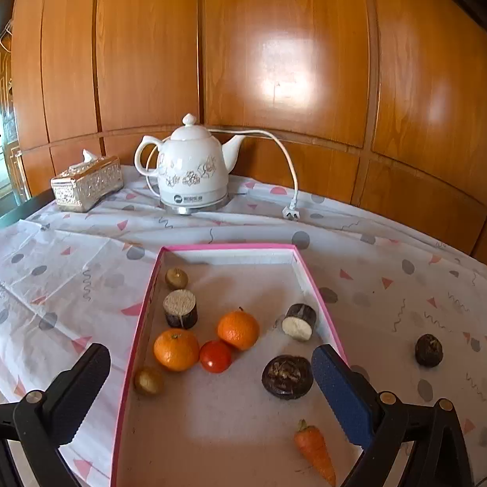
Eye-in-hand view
Question: As the camera sees it, on which side, left or right, is the white electric kettle free to be touched without a sideways swipe also catching the dark round fruit at (287, 377)?
Answer: Left.

Question: If a fog effect that thickens with distance were added to this image, which of the dark round fruit at (287, 377) or the white electric kettle would look more washed out?
Answer: The white electric kettle.

Question: If this photo were mirrored left-to-right, would the white electric kettle appear on the right or left of the dark round fruit at (287, 377)?
Answer: Right.

